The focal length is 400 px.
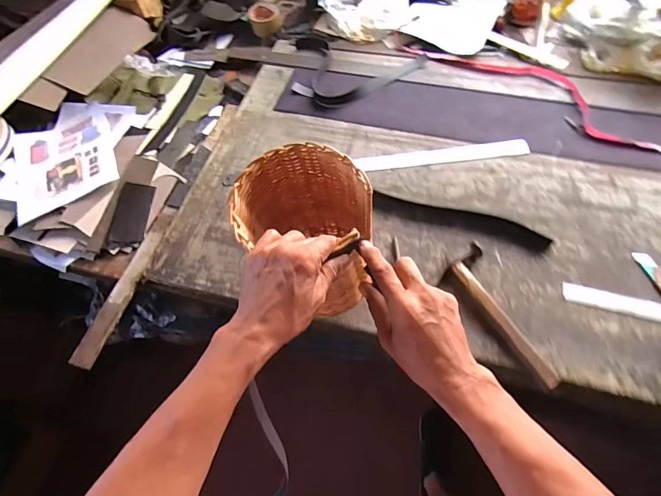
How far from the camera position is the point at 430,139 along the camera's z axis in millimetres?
848

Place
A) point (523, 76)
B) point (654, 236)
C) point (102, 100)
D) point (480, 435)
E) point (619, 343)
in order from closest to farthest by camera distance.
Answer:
point (480, 435)
point (619, 343)
point (654, 236)
point (523, 76)
point (102, 100)

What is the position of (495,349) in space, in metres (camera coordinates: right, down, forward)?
(0.256, 0.157, 0.611)

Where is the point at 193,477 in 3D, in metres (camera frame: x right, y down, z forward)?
(-0.104, 0.176, 0.315)

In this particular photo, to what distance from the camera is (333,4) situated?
1.010 m

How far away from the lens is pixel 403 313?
35.0 centimetres

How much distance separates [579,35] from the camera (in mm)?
964

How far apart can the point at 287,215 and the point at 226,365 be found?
29.2cm

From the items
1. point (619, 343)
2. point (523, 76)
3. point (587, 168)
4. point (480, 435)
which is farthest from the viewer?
point (523, 76)

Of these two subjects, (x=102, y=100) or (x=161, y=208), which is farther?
(x=102, y=100)

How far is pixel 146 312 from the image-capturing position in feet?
3.747

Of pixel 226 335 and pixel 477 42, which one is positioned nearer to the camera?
pixel 226 335

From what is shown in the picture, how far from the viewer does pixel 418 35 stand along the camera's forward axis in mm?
1026

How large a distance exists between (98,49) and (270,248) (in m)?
1.098

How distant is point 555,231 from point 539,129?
0.261 meters

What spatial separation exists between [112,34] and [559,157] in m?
1.226

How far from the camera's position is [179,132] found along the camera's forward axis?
3.136 feet

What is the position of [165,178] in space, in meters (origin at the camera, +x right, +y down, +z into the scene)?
(-0.359, -0.152, 0.872)

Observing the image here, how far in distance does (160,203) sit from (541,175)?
0.788 meters

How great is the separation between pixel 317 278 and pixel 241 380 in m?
0.108

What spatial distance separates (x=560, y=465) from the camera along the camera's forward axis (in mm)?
305

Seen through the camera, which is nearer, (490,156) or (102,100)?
(490,156)

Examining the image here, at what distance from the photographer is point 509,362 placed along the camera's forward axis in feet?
1.971
